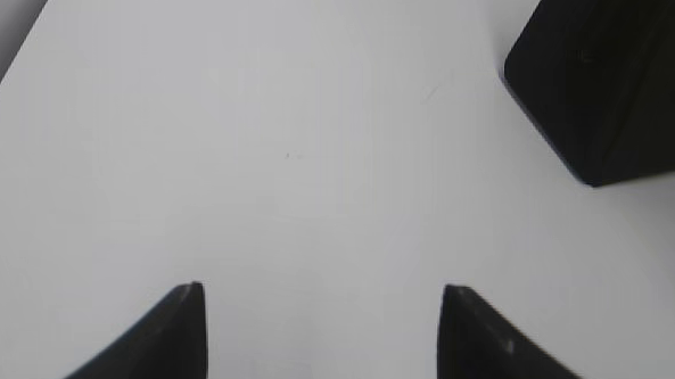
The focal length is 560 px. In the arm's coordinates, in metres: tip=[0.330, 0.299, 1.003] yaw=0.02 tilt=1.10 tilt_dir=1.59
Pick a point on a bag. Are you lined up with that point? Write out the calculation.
Bag: at (607, 58)
Spot straight below the gripper: below the picture
Error right in the picture ≈ 0.218 m
Error up in the picture ≈ 0.292 m
Picture right, in the arm's axes = (cos(yaw), sin(yaw)) = (cos(0.02), sin(0.02)) = (1.000, 0.020)
Picture up, in the arm's axes = (-sin(yaw), cos(yaw)) = (-0.020, 1.000)
Move = error right × picture right + error up × picture up = 0.218 × (1.000, 0.020) + 0.292 × (-0.020, 1.000) = (0.212, 0.296) m
Target = tip + move = (0.330, 0.299) + (0.212, 0.296) = (0.542, 0.595) m
Distance to move = √(0.212² + 0.296²) = 0.364 m
Lined up (within 0.02 m)? 0.364 ≥ 0.02, so no
